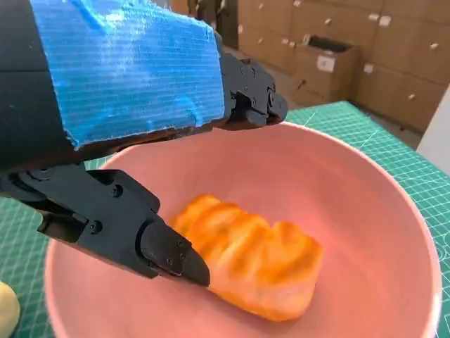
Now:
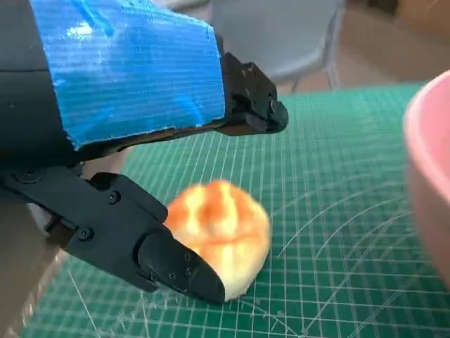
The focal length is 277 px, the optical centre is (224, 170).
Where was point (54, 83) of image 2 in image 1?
on the gripper
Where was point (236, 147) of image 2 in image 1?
[18, 215]
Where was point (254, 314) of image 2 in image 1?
out of view
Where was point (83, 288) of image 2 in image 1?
out of view
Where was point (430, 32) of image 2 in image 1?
[261, 66]
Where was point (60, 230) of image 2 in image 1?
on the gripper
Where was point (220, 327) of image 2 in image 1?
out of view
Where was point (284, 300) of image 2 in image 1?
out of view
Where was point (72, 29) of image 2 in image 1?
moved
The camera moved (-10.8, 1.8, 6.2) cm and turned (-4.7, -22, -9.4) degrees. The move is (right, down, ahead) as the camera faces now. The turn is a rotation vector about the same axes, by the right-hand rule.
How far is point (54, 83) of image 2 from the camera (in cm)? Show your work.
Match in image 1: it moves with the camera, so can't triangulate
Depth by eye ≈ 5.2 cm
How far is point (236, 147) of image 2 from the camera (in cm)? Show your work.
Match in image 1: (18, 215)
Lens distortion: small
With the camera's turn undone = (18, 215) rotated by (4.7, 22, 9.4) degrees = (150, 166)
Shift in x = 150 - 236 = -86 px
Pixels from centre = 150 - 224 = -74 px
Depth = (focal length · move right - pixels from centre · move ahead) / shift = (277 · (-10.8) - (-74) · 6.2) / (-86) = (-2991.6 - (-458.8)) / (-86) = -2532.8 / (-86) = 29.5 cm
